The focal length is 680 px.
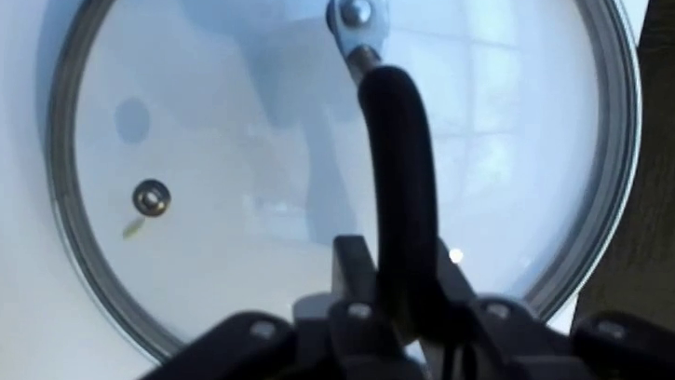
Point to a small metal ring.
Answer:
(152, 197)

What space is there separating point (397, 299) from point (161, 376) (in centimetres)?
5.8

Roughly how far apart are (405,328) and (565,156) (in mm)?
88

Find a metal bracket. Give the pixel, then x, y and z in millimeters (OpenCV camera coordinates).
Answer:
(356, 13), at (4, -45, 177)

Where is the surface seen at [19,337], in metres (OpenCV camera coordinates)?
(-0.097, 0.045, 0.198)

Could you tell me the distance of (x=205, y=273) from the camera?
19.9cm

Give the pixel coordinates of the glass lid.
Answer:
(290, 151)

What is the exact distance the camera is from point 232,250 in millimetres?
198

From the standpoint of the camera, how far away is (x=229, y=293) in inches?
7.97

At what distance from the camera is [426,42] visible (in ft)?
0.628

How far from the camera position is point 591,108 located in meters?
0.204

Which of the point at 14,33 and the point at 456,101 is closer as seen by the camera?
the point at 14,33

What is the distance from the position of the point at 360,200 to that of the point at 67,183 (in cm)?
8.4

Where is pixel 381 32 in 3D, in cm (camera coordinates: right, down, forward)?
(1.1, -4.0, 17.9)

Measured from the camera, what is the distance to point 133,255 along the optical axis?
0.636ft

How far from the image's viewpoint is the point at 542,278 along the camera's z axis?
0.716 ft

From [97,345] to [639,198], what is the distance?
0.880m

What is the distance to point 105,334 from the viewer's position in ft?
0.664

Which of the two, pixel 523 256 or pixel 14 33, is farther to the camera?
pixel 523 256

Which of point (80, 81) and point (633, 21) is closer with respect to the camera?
point (80, 81)
